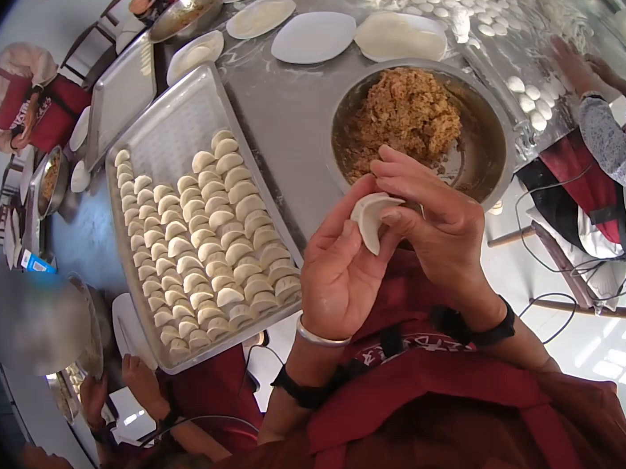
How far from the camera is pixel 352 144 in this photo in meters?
0.44

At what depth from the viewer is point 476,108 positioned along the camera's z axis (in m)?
0.36

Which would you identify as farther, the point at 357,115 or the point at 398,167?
the point at 357,115

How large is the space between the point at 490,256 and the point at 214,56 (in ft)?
3.82

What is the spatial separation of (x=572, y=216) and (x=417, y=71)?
0.48 meters

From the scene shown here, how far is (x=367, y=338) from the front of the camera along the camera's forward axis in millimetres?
407

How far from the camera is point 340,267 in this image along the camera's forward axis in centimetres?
23.0

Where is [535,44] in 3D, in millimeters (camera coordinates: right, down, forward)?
(529, -490, 387)

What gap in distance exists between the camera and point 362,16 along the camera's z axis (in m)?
0.51

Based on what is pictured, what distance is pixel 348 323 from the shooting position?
0.811ft

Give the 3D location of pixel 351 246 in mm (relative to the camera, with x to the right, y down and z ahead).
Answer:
(32, 10, 229)

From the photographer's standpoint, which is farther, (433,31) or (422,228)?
(433,31)

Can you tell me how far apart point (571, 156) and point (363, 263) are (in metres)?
0.59

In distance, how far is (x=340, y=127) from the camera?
401 millimetres

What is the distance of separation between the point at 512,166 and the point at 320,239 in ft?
0.99

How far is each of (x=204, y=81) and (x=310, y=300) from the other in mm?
585

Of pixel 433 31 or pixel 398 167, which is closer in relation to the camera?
pixel 398 167

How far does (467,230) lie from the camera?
0.20 metres

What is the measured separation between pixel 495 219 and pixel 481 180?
713 millimetres

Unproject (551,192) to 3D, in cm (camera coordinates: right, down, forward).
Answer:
(53.2, -9.5, 44.1)

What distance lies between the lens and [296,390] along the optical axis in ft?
0.91
